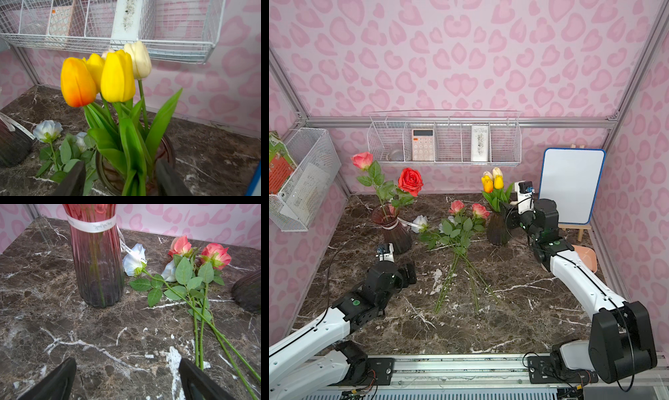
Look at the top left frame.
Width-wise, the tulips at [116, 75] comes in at 0.028 m.
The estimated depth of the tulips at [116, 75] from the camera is 0.110 m.
